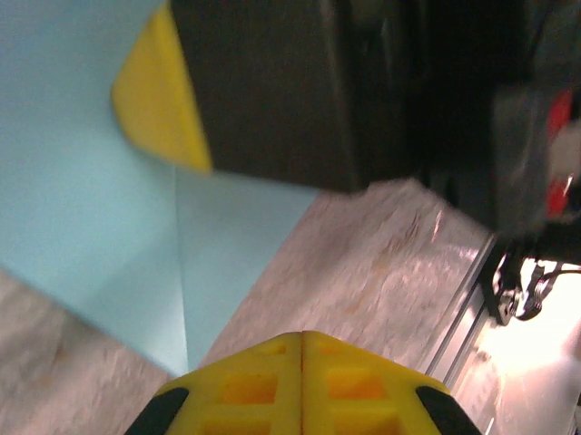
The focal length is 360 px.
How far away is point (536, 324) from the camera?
1.301ft

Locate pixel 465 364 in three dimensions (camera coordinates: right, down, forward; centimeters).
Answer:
(13.7, 11.9, 28.5)

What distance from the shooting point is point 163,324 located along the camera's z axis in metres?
0.118

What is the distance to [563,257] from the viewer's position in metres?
0.300

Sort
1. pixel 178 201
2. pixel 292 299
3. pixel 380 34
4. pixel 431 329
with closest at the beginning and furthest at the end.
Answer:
pixel 380 34, pixel 178 201, pixel 292 299, pixel 431 329

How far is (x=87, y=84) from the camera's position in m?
0.097

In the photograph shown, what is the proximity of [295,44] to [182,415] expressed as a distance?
6.9cm

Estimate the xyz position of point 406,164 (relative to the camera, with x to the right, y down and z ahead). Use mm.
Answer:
(26, -12, 83)

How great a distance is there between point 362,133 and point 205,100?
35 millimetres

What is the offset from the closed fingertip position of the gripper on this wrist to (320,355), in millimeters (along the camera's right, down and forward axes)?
(4, -5, -17)

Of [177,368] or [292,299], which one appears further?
[292,299]

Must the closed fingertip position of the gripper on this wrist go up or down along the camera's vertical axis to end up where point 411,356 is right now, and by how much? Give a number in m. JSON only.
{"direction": "down", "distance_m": 0.054}

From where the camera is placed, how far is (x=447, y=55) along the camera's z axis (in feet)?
0.221

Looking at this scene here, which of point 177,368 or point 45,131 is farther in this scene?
point 177,368

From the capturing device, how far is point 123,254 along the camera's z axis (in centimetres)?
10.8

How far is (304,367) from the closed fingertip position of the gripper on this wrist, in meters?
0.023

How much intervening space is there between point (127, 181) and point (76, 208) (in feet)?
0.051

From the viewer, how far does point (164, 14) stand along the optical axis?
0.229 ft

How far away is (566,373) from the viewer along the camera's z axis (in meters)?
0.520

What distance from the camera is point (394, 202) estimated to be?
0.645 feet

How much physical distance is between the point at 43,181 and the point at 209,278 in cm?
5.9

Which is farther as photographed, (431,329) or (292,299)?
(431,329)

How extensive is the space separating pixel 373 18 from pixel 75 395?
0.127 metres

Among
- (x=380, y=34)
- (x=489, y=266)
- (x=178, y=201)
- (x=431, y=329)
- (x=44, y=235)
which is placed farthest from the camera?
(x=489, y=266)

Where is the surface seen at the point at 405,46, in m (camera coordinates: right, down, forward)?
(0.023, -0.036, 0.075)

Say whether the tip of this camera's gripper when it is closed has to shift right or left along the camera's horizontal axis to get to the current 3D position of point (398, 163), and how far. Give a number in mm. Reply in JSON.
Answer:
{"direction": "right", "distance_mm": 23}

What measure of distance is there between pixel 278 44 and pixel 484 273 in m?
0.277
